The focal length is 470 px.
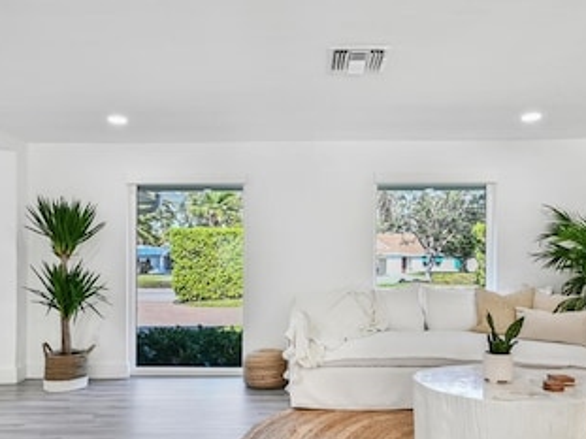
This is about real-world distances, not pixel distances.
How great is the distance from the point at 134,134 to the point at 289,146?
4.85ft

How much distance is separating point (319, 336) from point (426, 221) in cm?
179

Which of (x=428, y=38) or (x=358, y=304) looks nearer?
(x=428, y=38)

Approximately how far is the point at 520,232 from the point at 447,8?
3.08 meters

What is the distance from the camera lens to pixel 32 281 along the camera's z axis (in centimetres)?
466

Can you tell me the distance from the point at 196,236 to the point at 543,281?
3.55 meters

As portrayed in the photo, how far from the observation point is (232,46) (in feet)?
8.66

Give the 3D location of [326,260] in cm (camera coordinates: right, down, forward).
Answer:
(34, 45, 472)

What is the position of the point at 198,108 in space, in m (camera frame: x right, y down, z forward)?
(-0.72, -0.82, 3.70)

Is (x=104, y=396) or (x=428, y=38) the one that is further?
(x=104, y=396)

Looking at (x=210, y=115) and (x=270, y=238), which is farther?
(x=270, y=238)

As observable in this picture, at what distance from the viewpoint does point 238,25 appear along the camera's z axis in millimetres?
2411

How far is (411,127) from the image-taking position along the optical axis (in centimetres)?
426

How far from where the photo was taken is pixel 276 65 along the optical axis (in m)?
2.89

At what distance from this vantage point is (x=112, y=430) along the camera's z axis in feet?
10.2

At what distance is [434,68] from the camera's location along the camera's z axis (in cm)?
295

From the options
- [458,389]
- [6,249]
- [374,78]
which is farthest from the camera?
[6,249]

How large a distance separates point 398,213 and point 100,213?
3.03 metres

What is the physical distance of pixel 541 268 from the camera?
462 cm

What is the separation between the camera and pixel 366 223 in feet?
15.6

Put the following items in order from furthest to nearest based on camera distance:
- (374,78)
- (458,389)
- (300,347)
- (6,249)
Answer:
(6,249) > (300,347) > (374,78) > (458,389)

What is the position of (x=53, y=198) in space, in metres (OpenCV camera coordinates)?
(-2.42, -0.18, 4.79)

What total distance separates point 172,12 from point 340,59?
97 cm
